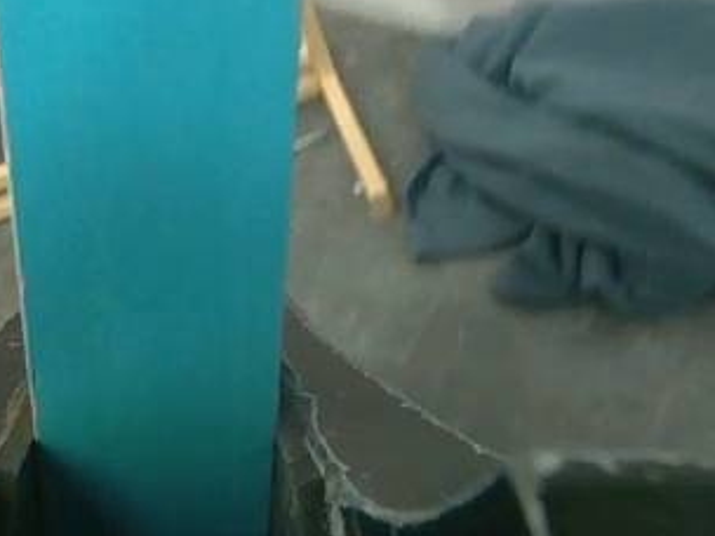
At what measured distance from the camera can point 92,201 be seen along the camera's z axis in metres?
0.069

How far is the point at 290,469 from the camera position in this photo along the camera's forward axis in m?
0.080

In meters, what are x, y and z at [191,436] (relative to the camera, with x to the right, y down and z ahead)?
(-0.014, 0.014, 0.084)

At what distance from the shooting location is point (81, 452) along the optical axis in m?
0.083

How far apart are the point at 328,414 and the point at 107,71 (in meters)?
0.038

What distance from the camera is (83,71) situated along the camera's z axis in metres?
0.063

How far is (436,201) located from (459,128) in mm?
50

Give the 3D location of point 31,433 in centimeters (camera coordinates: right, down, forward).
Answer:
(-2.7, 1.4, 8.3)

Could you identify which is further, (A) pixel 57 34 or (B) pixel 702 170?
(B) pixel 702 170

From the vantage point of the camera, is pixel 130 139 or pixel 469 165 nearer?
pixel 130 139

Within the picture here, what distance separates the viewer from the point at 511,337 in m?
0.589

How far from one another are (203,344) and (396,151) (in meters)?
0.622

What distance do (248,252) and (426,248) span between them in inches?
22.09

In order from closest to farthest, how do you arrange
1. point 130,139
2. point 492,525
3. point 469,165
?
point 492,525 → point 130,139 → point 469,165

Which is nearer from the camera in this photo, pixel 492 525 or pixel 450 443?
pixel 492 525

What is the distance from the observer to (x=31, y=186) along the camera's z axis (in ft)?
0.223

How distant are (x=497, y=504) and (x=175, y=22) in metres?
0.036

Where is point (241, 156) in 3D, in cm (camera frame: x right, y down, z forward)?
(-0.8, -0.8, 6.9)

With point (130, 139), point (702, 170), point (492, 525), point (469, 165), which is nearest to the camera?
point (492, 525)

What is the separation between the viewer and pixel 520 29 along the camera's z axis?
0.648m

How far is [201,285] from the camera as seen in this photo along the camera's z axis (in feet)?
0.247

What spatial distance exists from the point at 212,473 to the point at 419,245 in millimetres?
551

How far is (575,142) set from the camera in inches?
22.78
